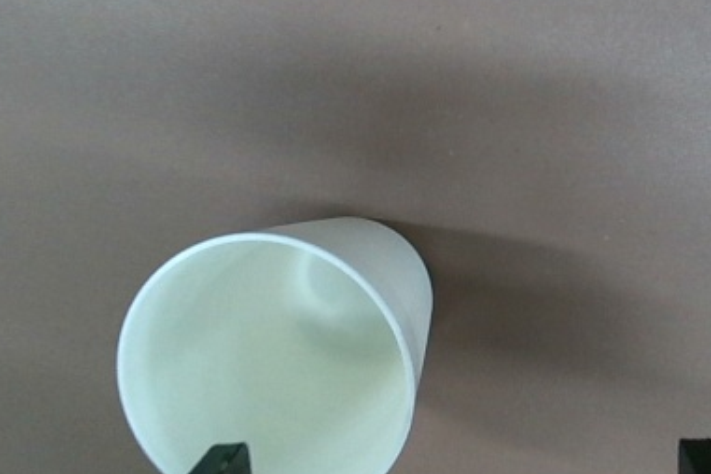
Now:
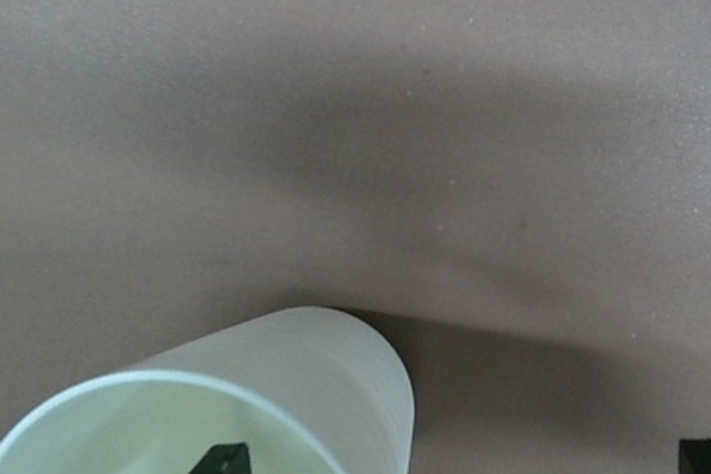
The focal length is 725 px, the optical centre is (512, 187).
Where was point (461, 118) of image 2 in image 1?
[467, 67]
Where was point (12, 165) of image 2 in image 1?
[106, 112]
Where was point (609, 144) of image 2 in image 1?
[586, 85]
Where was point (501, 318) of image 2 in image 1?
[501, 227]
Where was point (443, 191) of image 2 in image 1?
[453, 126]
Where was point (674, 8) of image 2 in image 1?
out of view
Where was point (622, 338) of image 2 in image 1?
[599, 242]
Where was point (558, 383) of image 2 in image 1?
[548, 279]
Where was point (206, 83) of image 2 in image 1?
[260, 42]
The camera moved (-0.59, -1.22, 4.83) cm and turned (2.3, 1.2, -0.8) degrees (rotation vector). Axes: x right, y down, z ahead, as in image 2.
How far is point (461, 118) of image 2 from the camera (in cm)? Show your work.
Match in image 1: (467, 67)
Lens distortion: small
Without the rotation = (467, 67) rotated by (-2.3, -1.2, 0.8) degrees = (454, 96)
Shift in y = 96 − 118 = -22 px
Pixels from centre = 96 − 187 = -91 px
Depth = (focal length × move down − pixels from centre × move ahead) / shift = (725 × (-1.22) − (-91) × 4.83) / (-22) = (-884.5 − (-439.53)) / (-22) = -444.97 / (-22) = 20.2 cm
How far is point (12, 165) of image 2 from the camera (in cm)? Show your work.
Match in image 1: (106, 112)
Lens distortion: small
Without the rotation = (106, 112) rotated by (-2.3, -1.2, 0.8) degrees = (88, 135)
Shift in x = 88 − 12 = 76 px
Pixels from centre = 88 − 512 = -424 px
Depth = (focal length × move right − pixels from centre × move ahead) / shift = (725 × (-0.59) − (-424) × 4.83) / 76 = (-427.75 − (-2047.92)) / 76 = 1620.17 / 76 = 21.3 cm
